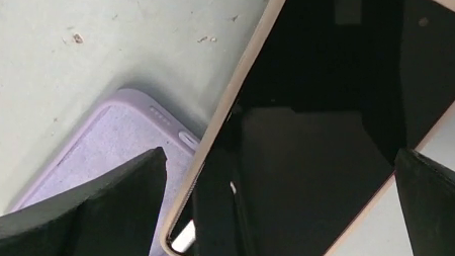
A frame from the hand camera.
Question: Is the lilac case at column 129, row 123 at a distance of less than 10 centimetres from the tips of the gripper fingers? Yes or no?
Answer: yes

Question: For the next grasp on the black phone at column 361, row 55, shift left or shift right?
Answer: right

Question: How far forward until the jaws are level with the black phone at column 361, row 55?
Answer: 1.9 centimetres

